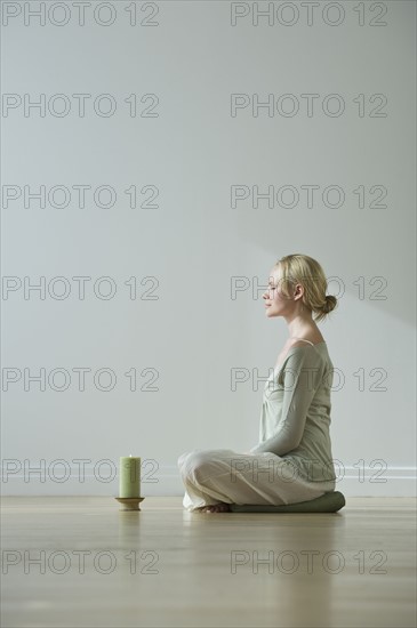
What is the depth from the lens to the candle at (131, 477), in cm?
357.2
